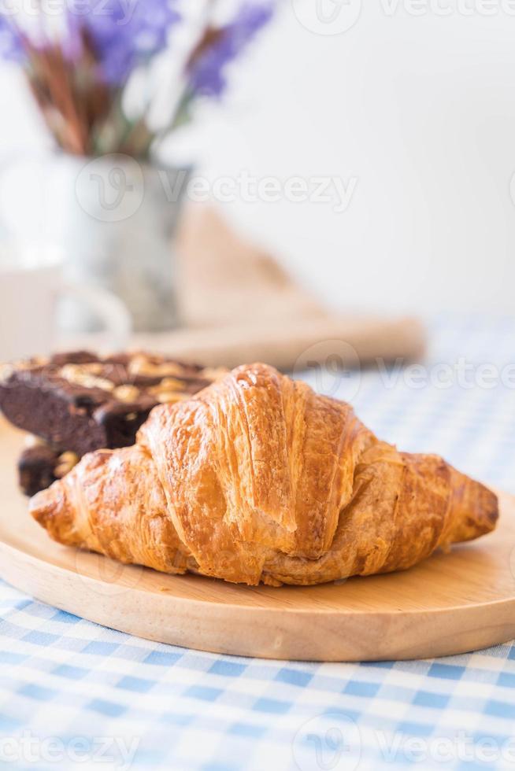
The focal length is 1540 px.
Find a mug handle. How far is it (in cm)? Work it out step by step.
Pixel: (104, 310)
Endpoints: (63, 282), (130, 335)
Size in pixels = √((130 − 63)² + (335 − 282)²) = 85 px
True size ≈ 4.2 cm
Distance from the camera = focal length × true size ÷ size in pixels = 1540 × 4.2 ÷ 85 = 76.1 cm
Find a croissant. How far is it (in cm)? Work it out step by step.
Pixel: (264, 489)
Endpoints: (40, 492), (494, 496)
Size in pixels = √((494 − 40)² + (496 − 492)²) = 454 px
True size ≈ 14.9 cm
Distance from the camera = focal length × true size ÷ size in pixels = 1540 × 14.9 ÷ 454 = 50.5 cm
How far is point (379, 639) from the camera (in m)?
0.482
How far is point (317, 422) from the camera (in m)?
0.514
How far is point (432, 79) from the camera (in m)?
1.067
